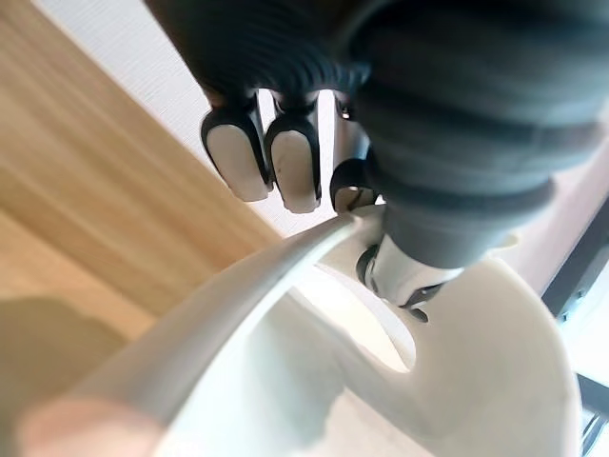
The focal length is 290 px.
- How much distance separates the camera from pixel column 29, row 149?
A) 88 millimeters B) 54 millimeters C) 144 millimeters
- A) 88 millimeters
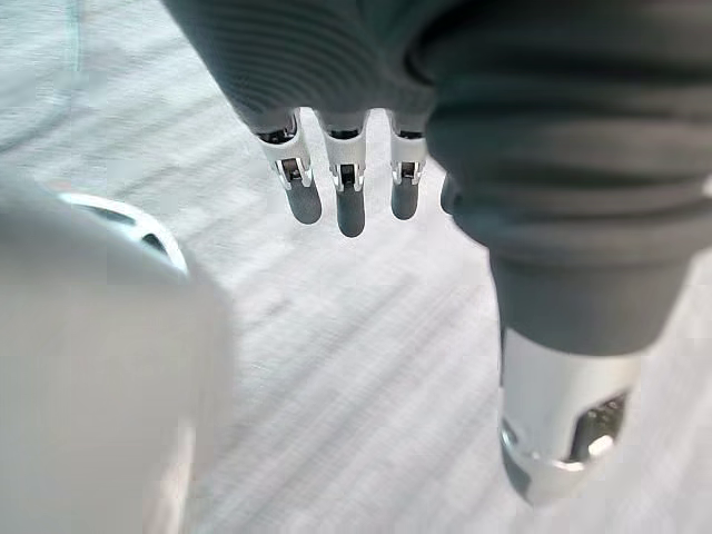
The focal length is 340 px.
- How much distance separates the camera from pixel column 350, row 51?
A) 56 millimeters B) 34 millimeters
- A) 56 millimeters
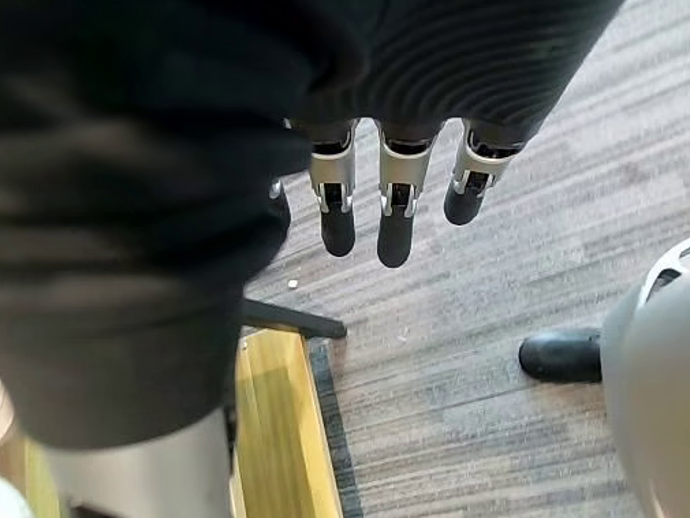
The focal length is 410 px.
- How much distance separates the camera from pixel column 481, row 45?
A) 29 millimeters B) 14 millimeters C) 62 millimeters
- C) 62 millimeters
